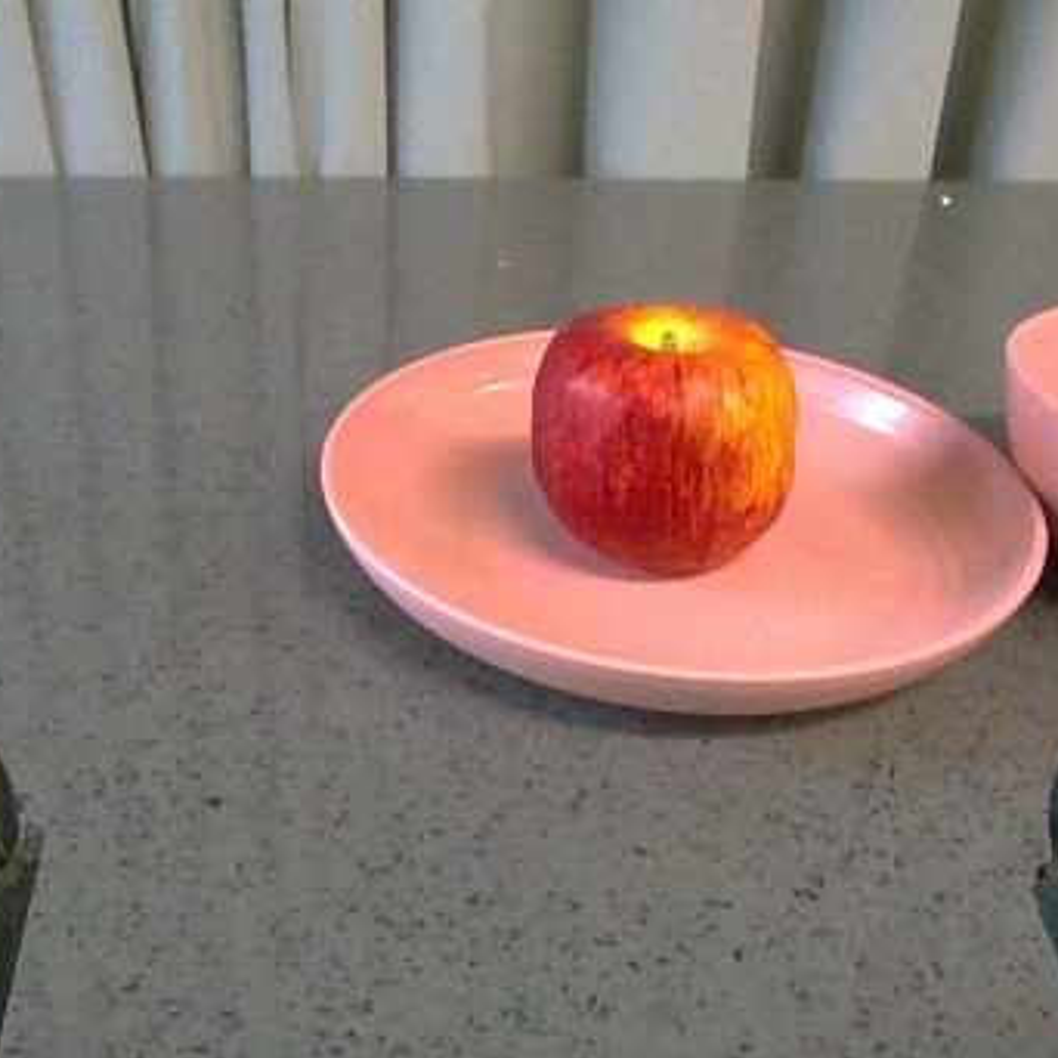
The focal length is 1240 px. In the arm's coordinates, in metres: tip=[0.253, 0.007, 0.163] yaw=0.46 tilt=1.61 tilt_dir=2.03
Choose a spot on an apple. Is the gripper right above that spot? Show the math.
Apple: pixel (663, 434)
Going straight down, the gripper lands: below the image
Offset right in the image ≈ 0.057 m
Offset up in the image ≈ 0.190 m
Image right, in the arm's axes = (cos(yaw), sin(yaw)) = (cos(0.46), sin(0.46)) = (0.896, 0.444)
Image up, in the arm's axes = (-sin(yaw), cos(yaw)) = (-0.444, 0.896)
Move = offset right · image right + offset up · image up = 0.057 · (0.896, 0.444) + 0.190 · (-0.444, 0.896) = (-0.033, 0.196) m
Goal = tip + move = (0.253, 0.007) + (-0.033, 0.196) = (0.220, 0.203) m
Distance to move = √((-0.033)² + 0.196²) = 0.199 m
Lined up (within 0.02 m)? 0.199 ≥ 0.02, so no
